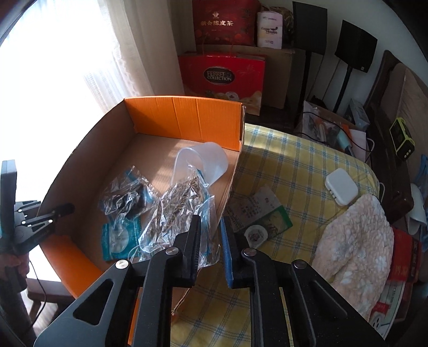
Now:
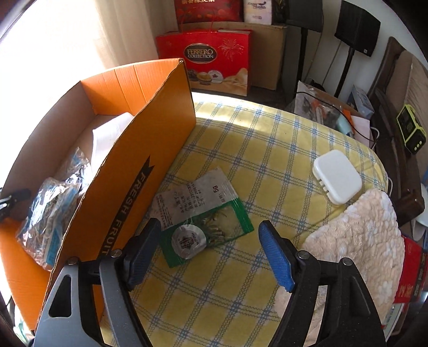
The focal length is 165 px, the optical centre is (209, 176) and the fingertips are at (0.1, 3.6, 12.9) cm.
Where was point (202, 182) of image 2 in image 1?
[258, 195]
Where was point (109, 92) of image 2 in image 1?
[160, 116]
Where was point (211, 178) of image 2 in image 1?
[263, 193]
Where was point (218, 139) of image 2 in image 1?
[260, 163]
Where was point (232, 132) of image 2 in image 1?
[269, 157]
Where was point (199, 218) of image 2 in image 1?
[261, 220]
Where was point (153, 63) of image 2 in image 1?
[217, 101]
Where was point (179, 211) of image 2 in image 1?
[246, 217]
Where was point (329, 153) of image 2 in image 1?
[336, 171]
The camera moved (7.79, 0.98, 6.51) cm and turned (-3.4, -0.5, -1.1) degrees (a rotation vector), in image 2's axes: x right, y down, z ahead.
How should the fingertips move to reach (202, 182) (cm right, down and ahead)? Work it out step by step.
In image 1: (258, 195)
Lens distortion: small
Without the rotation = (258, 195) rotated by (3.4, 0.5, 1.1) degrees = (259, 186)
Disparity in x = 259 - 202 = 57 px
Pixels from centre = 259 - 209 = 50 px
Depth = (focal length * move right - pixels from centre * move ahead) / disparity = (165 * 7.79 - 50 * 6.51) / 57 = (1285.35 - 325.5) / 57 = 959.85 / 57 = 16.8 cm
Right of the camera = (x - centre x) * depth / focal length = (202 - 209) * 16.8 / 165 = -0.7 cm
Down from the camera = (y - centre y) * depth / focal length = (182 - 176) * 16.8 / 165 = 0.6 cm
Offset = (right, down, depth) - fingertips = (-0.7, 0.6, 16.8) - (0.1, 3.6, 12.9) = (-0.8, -3.0, 3.9) cm
If I closed now, would that point be between the fingertips? no
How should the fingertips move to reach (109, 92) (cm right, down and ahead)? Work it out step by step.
In image 1: (160, 116)
Lens distortion: too large to triangulate
Depth ≈ 20.8 cm
Right of the camera ≈ -16.5 cm
Down from the camera ≈ -13.9 cm
Offset = (right, down, depth) - fingertips = (-16.5, -13.9, 20.8) - (0.1, 3.6, 12.9) = (-16.6, -17.5, 7.9) cm
If I closed now, would that point be between the fingertips? no
